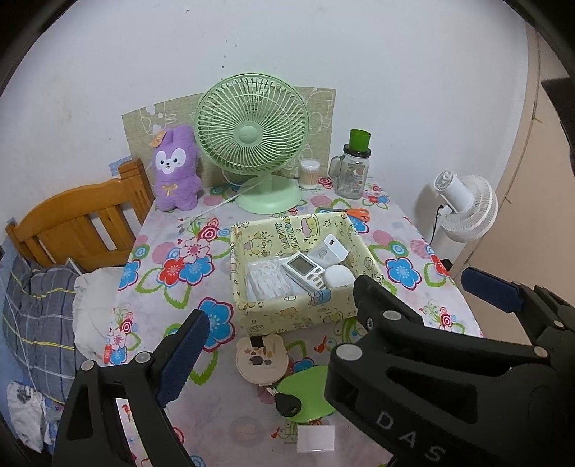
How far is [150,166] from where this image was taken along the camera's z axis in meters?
0.522

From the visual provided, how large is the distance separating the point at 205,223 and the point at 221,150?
19.3 cm

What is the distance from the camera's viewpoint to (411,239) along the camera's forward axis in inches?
18.80

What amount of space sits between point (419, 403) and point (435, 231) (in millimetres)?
897

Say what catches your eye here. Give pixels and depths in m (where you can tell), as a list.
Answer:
- round case (261, 361): 0.278 m
- floral-clothed table (216, 424): 0.216 m
- wooden bedhead (83, 219)

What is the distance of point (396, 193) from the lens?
78.4cm

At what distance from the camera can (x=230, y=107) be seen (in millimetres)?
304

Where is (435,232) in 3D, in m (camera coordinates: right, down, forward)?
(0.579, -0.075, 0.743)

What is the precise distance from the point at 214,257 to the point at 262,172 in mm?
203

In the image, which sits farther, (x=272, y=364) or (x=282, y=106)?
(x=282, y=106)

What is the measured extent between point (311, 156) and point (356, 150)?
171 millimetres

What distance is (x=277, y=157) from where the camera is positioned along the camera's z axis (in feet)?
1.288

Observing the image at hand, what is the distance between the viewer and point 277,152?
0.383 metres

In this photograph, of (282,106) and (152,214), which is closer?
(282,106)

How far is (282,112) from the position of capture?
32.1cm

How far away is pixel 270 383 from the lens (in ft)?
0.839

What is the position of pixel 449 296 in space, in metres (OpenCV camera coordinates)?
(0.327, 0.093, 0.361)
